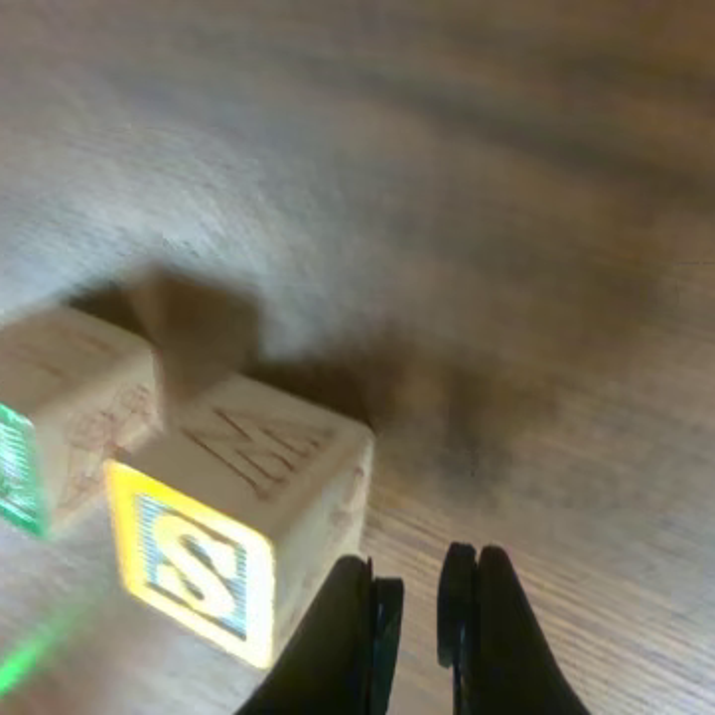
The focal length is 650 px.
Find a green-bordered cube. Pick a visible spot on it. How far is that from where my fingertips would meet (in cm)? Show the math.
Where the fingertips would meet: pixel (378, 592), depth ≈ 9.5 cm
Green-bordered cube: pixel (38, 386), depth ≈ 11.3 cm
Ahead = object depth - fingertip depth = 11.3 - 9.5 = 1.8 cm
Right of the fingertips ≈ -6.0 cm
Down from the fingertips ≈ -2.9 cm
Distance = √(ahead² + right² + down²) = √(1.8² + (-6.0)² + (-2.9)²) = 6.9 cm
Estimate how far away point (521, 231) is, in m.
0.086
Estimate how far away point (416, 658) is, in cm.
13.1
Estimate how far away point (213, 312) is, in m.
0.119
